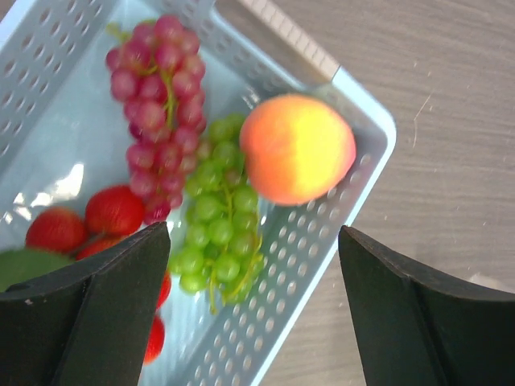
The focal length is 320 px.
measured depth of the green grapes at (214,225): 22.4 centimetres.
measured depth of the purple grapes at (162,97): 20.2 centimetres.
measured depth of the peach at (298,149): 19.5 centimetres.
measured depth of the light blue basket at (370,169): 21.4 centimetres.
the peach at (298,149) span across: 7.3 centimetres.
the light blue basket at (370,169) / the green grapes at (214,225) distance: 11.5 centimetres.
